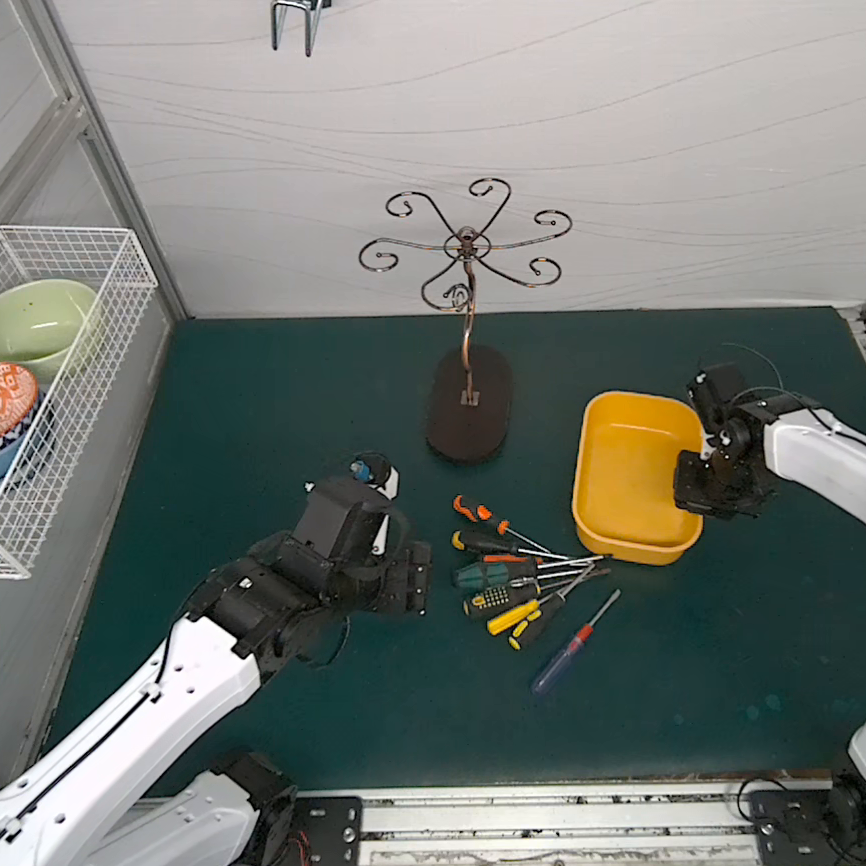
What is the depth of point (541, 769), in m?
0.79
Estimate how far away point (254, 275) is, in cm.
119.2
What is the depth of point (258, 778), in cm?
66.5
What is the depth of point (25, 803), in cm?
42.2
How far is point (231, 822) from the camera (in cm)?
60.9
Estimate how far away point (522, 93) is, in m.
0.97
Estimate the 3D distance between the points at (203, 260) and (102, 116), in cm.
26.2
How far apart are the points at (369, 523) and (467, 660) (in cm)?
35.4
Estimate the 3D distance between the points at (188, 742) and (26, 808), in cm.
9.9
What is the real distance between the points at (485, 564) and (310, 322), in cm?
62.0
